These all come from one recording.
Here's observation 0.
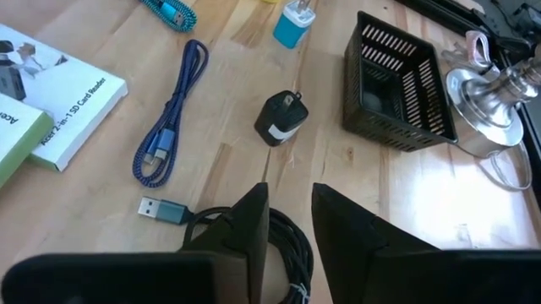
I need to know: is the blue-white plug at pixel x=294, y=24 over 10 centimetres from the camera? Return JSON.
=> {"value": true}
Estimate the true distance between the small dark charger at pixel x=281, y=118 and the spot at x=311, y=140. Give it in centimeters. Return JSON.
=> {"value_cm": 5.8}
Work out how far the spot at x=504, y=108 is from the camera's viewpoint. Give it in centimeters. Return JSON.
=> {"value_cm": 34.0}
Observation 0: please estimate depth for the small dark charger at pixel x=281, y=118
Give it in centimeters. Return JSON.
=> {"value_cm": 23.1}
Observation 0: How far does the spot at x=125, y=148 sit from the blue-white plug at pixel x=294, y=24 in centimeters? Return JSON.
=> {"value_cm": 22.0}
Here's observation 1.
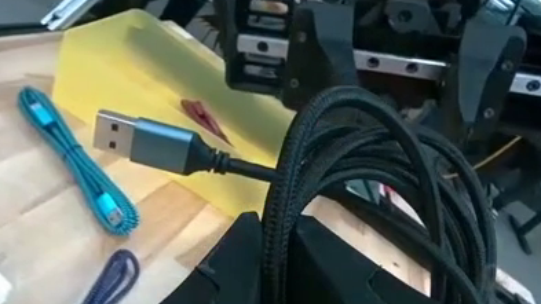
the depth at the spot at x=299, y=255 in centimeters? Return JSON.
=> {"value_cm": 8.6}
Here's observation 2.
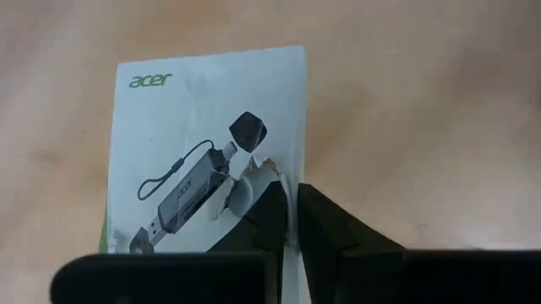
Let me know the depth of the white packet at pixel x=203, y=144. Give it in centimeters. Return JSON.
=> {"value_cm": 11.9}
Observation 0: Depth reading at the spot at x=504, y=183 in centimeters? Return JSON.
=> {"value_cm": 34.8}
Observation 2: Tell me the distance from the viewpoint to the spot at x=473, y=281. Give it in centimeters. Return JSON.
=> {"value_cm": 3.6}
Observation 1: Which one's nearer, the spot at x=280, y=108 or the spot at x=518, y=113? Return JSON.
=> {"value": "spot at x=518, y=113"}
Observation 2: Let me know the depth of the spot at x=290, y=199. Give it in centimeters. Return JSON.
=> {"value_cm": 10.7}
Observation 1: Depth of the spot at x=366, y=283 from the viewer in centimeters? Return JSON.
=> {"value_cm": 7.0}
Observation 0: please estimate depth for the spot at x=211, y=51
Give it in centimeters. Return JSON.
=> {"value_cm": 28.9}
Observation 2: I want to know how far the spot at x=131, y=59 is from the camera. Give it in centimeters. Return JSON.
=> {"value_cm": 17.8}
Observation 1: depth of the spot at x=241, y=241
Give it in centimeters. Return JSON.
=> {"value_cm": 8.8}
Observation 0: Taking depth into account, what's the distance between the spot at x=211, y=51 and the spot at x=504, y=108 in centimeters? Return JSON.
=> {"value_cm": 36.2}
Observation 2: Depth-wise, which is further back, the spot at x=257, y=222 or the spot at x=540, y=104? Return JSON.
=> {"value": "spot at x=540, y=104"}
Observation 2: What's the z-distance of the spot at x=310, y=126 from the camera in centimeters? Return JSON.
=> {"value_cm": 17.7}
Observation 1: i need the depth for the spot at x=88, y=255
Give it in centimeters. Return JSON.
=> {"value_cm": 30.1}
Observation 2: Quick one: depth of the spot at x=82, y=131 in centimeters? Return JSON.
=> {"value_cm": 18.7}
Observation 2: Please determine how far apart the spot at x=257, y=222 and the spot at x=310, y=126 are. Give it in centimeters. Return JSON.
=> {"value_cm": 11.4}
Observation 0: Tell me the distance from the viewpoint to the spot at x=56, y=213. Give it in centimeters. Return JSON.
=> {"value_cm": 17.8}
